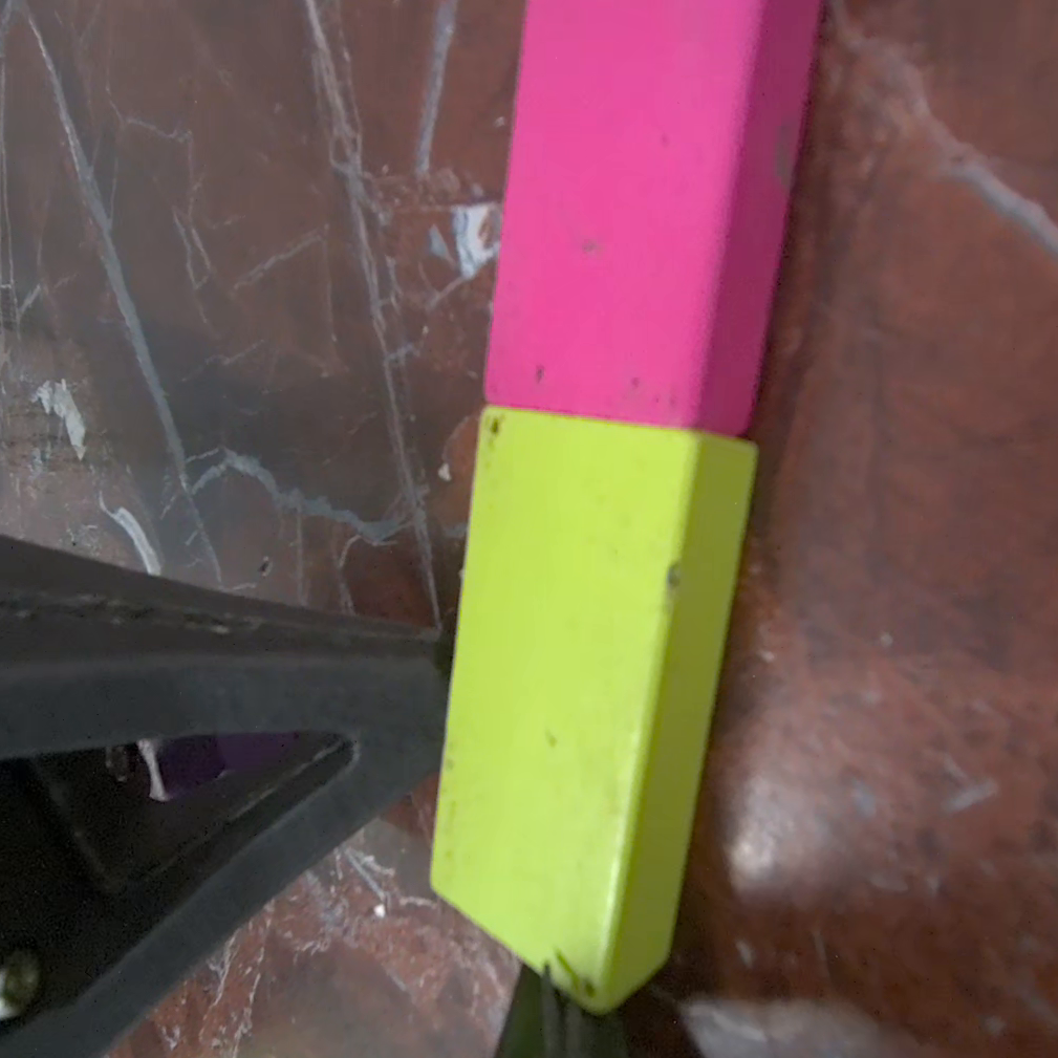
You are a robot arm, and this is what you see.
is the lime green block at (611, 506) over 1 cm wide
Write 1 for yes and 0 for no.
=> 1
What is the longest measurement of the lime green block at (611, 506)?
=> about 6 cm
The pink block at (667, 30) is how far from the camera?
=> about 7 cm
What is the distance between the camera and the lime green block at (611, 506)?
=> about 7 cm
